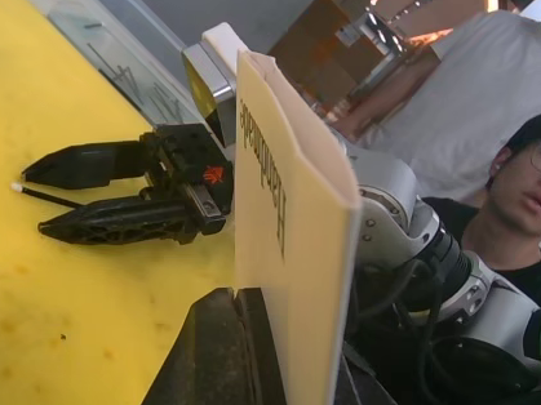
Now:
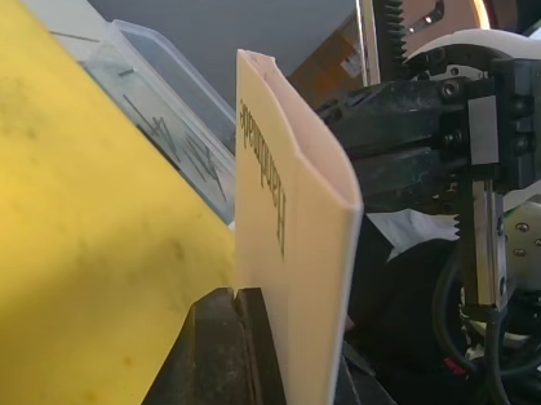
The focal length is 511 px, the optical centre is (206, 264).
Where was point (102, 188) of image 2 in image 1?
[55, 115]
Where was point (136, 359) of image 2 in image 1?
[75, 251]
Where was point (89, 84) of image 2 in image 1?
[51, 30]
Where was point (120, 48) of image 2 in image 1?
out of view
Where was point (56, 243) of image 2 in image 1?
[1, 151]
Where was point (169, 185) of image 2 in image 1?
[129, 121]
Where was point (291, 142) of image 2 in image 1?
on the gripper
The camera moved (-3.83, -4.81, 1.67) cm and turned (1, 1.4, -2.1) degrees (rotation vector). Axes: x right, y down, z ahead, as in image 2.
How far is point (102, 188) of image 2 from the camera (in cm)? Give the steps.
Match in image 1: (55, 115)
Lens distortion: small
Without the rotation = (55, 115) rotated by (-1, -1.4, 2.1) degrees = (48, 118)
Shift in y = 118 - 188 = -70 px
Pixels from centre = 118 - 264 = -146 px
Depth = (focal length × move down - pixels from centre × move ahead) / shift = (511 × (-4.81) - (-146) × 1.67) / (-70) = (-2457.91 - (-243.82)) / (-70) = -2214.09 / (-70) = 31.6 cm
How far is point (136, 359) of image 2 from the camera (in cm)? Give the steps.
Match in image 1: (75, 251)
Lens distortion: small
Without the rotation = (75, 251) rotated by (-1, -1.4, 2.1) degrees = (62, 255)
Shift in y = 255 - 359 = -104 px
Pixels from centre = 255 - 264 = -9 px
Depth = (focal length × move down - pixels from centre × move ahead) / shift = (511 × (-4.81) - (-9) × 1.67) / (-104) = (-2457.91 - (-15.03)) / (-104) = -2442.88 / (-104) = 23.5 cm
